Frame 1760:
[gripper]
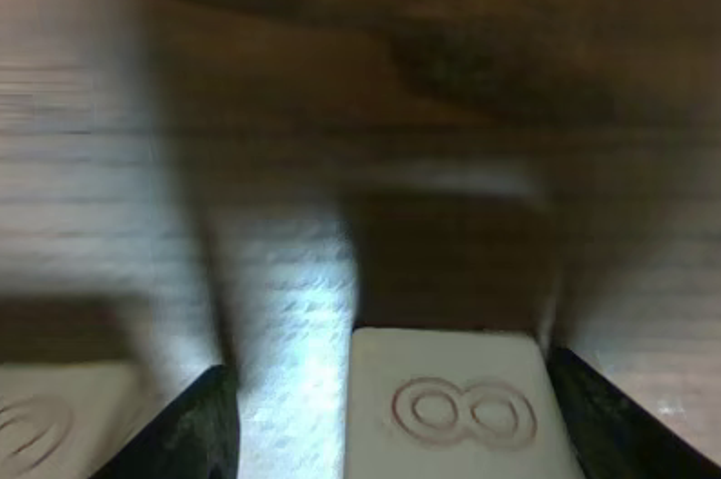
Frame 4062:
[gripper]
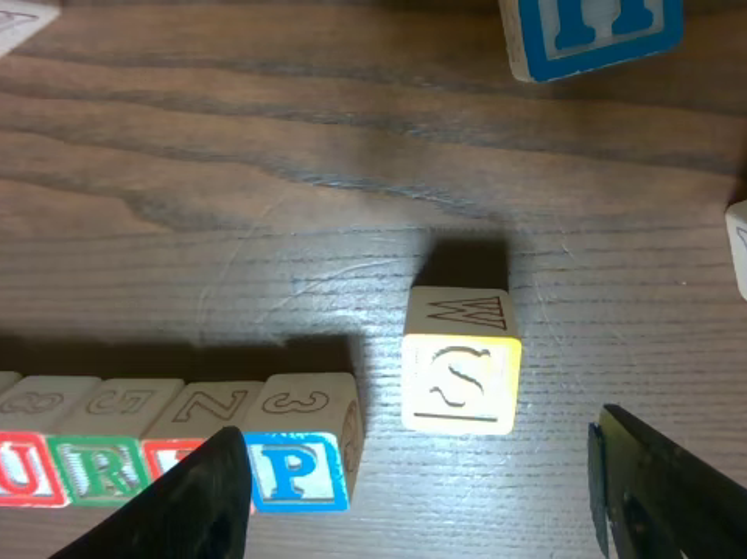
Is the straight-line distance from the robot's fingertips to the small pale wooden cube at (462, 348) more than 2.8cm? yes
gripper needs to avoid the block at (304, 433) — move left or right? right
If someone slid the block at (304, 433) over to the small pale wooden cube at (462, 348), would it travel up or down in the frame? up
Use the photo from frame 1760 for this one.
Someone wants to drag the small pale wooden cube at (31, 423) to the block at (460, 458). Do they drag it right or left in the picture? right
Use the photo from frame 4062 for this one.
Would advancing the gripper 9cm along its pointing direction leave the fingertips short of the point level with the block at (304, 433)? no
